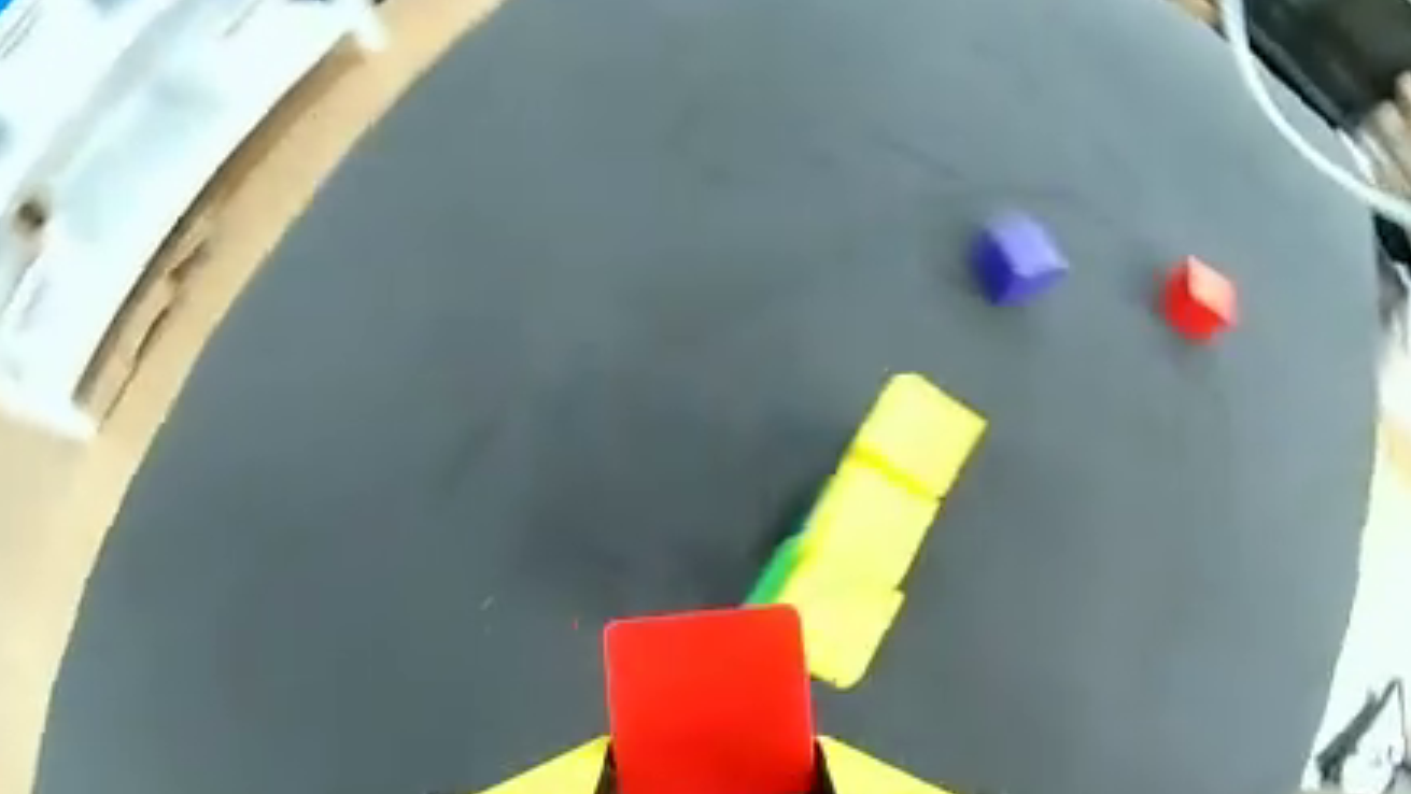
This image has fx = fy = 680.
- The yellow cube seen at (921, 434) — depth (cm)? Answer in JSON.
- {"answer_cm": 20.5}
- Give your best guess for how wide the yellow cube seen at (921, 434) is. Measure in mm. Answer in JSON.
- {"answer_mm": 33}
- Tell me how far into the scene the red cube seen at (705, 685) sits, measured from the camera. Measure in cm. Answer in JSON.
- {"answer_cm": 10.3}
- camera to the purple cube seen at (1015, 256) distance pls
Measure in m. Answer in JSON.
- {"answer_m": 0.286}
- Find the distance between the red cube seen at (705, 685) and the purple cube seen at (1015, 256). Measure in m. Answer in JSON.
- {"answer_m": 0.273}
